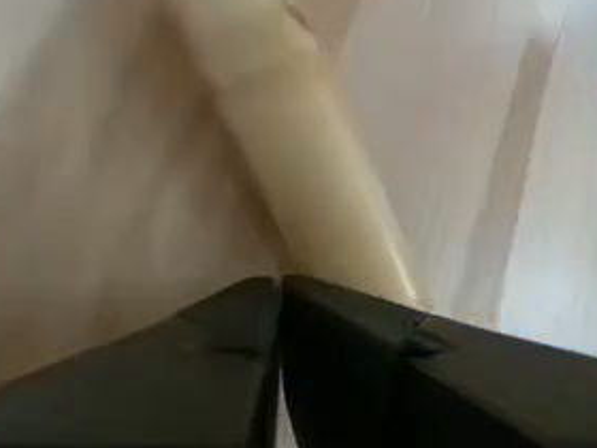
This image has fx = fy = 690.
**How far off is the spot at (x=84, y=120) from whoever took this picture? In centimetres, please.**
It's 10.1 centimetres away.

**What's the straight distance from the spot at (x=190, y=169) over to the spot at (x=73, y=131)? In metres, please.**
Just about 0.020 metres.

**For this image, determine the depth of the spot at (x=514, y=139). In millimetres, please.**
Estimated at 167 millimetres.

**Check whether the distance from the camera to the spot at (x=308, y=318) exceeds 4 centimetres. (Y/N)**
Y

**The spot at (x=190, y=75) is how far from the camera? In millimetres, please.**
111 millimetres, roughly.

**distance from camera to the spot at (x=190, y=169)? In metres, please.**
I'd say 0.109 metres.

